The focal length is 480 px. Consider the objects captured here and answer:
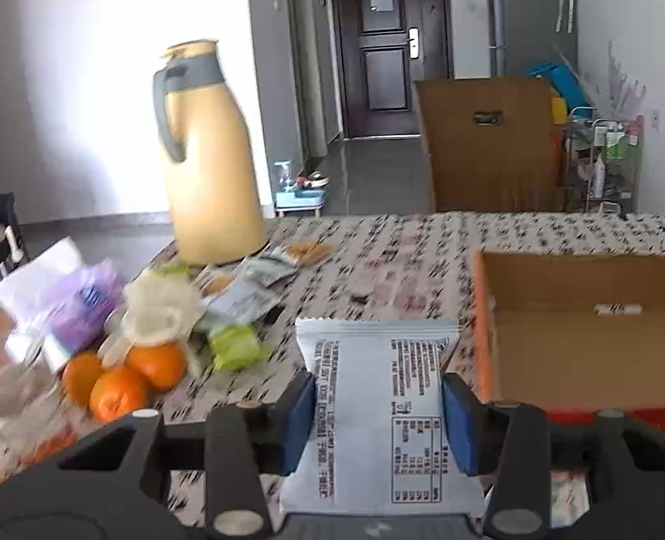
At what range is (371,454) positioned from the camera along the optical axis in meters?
0.121

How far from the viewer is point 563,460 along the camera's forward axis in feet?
0.270

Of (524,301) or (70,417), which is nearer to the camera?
(70,417)

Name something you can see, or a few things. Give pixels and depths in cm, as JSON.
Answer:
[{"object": "open cardboard box", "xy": [632, 332], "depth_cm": 40.4}, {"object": "grey-white snack packet", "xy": [380, 408], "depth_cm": 12.8}, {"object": "counter", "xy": [389, 248], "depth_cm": 64.4}]

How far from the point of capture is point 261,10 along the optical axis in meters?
2.591

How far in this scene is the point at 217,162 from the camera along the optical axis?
1.979 feet

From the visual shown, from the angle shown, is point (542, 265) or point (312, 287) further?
point (312, 287)

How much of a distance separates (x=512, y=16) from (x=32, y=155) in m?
3.506

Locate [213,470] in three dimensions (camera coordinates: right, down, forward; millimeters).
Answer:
(-21, 34, 74)

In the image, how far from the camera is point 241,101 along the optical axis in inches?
103.48

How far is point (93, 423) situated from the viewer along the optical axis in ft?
1.260

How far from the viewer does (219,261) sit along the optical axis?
25.63 inches

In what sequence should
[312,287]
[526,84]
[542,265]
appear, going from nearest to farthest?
[542,265], [312,287], [526,84]

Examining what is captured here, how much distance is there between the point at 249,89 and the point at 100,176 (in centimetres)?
127.3

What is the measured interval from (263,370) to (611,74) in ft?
7.973

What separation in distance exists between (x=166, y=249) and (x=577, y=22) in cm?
288.9

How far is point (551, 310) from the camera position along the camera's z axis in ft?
1.504

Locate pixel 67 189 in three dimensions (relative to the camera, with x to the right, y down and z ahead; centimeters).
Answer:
(-197.9, -58.3, 311.7)
